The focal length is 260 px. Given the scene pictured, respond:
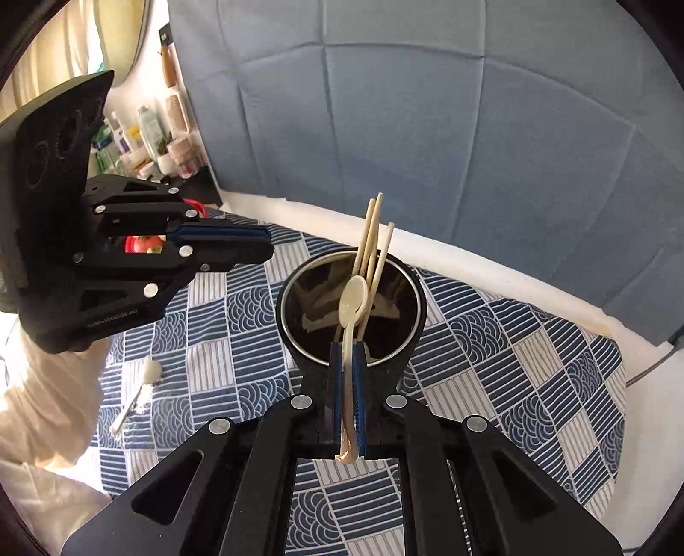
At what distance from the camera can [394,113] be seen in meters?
0.288

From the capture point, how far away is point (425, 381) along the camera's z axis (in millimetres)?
292

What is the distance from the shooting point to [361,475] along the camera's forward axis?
23.0 cm

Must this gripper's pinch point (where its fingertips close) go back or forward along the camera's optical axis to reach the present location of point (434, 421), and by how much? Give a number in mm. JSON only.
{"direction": "back", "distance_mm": 60}

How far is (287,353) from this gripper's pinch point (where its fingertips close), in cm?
21.6

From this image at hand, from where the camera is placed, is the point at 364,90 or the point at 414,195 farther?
the point at 414,195

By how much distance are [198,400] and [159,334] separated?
0.143 metres

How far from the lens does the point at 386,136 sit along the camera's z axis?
0.322m

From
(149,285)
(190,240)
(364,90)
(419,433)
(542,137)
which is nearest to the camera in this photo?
(419,433)

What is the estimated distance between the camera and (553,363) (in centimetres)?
27.7

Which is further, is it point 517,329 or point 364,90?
point 517,329

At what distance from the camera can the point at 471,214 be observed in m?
0.347

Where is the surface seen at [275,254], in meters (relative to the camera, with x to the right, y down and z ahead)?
(-0.110, -0.051, 0.431)

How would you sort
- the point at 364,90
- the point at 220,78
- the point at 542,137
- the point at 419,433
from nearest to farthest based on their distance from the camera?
the point at 419,433 → the point at 542,137 → the point at 364,90 → the point at 220,78

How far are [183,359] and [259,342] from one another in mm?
124

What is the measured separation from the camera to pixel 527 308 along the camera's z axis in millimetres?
330

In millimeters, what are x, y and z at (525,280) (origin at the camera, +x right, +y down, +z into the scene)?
(310, -8, 366)

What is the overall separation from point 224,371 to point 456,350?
307 mm

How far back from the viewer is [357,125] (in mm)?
328

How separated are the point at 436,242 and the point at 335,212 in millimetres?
197

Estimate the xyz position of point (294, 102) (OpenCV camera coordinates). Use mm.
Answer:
(-74, -285, 337)

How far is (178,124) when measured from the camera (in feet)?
1.488

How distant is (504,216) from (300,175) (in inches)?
14.07

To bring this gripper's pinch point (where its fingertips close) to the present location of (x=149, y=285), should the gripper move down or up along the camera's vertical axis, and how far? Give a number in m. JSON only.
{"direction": "up", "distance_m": 0.036}

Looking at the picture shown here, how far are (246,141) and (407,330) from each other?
47.8 cm

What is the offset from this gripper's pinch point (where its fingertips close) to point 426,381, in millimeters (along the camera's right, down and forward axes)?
(102, 81, 164)
